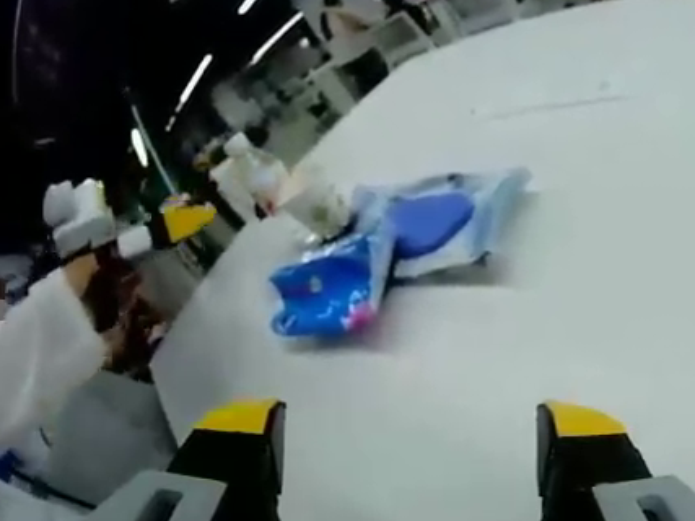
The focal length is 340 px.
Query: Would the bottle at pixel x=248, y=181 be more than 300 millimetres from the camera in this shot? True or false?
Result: true
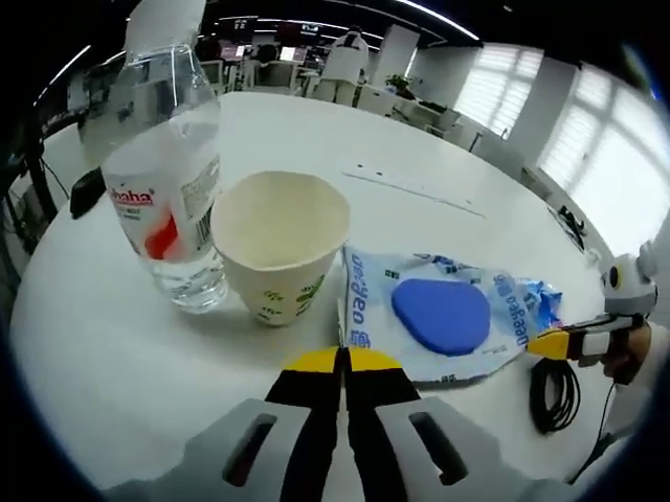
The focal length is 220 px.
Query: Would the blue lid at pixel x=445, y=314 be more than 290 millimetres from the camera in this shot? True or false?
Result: false
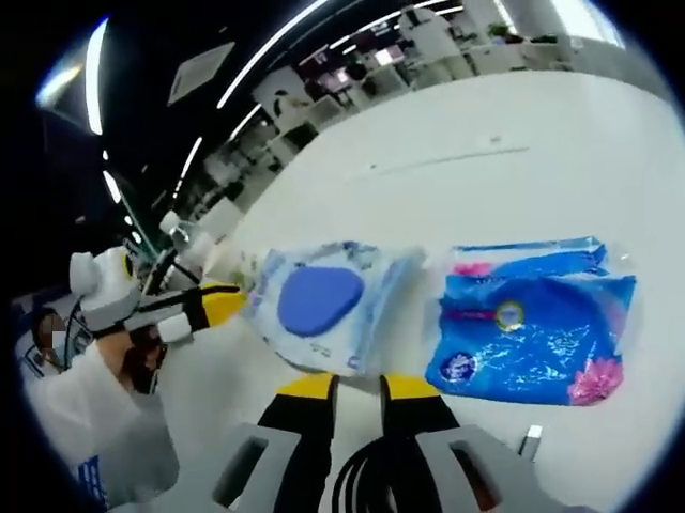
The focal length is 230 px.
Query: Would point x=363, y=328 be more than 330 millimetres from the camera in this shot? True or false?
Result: false
